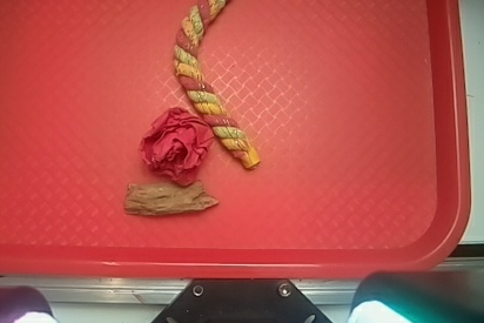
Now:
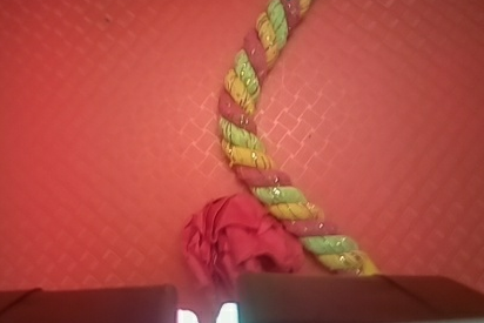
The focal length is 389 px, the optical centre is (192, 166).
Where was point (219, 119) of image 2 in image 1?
[174, 46]
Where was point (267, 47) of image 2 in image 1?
[211, 5]
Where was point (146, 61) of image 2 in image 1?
[132, 6]
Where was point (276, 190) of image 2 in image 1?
[202, 93]
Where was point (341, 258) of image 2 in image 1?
[235, 142]
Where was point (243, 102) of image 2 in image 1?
[191, 36]
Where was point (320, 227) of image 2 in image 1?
[225, 121]
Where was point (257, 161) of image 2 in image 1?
[193, 74]
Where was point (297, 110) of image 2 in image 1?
[227, 49]
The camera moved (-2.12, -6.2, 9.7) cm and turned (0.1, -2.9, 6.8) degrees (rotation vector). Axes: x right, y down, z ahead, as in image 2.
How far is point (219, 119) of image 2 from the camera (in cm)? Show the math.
Match in image 1: (174, 46)
Lens distortion: small
With the camera's turn undone = (174, 46) rotated by (-0.1, 2.9, -6.8) degrees = (180, 49)
Parallax in y = 49 − 119 = -70 px
Pixels from centre = 49 − 166 = -117 px
Depth = (focal length × move down − pixels from centre × move ahead) / parallax = (389 × (-6.2) − (-117) × 9.7) / (-70) = (-2411.8 − (-1134.9)) / (-70) = -1276.9 / (-70) = 18.2 cm
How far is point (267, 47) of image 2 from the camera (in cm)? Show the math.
Match in image 1: (211, 5)
Lens distortion: small
With the camera's turn undone = (211, 5) rotated by (-0.1, 2.9, -6.8) degrees = (212, 3)
Parallax in x = 212 − 267 = -55 px
Pixels from centre = 212 − 192 = 20 px
Depth = (focal length × move right − pixels from centre × move ahead) / parallax = (389 × (-2.12) − 20 × 9.7) / (-55) = (-824.68 − 194) / (-55) = -1018.68 / (-55) = 18.5 cm
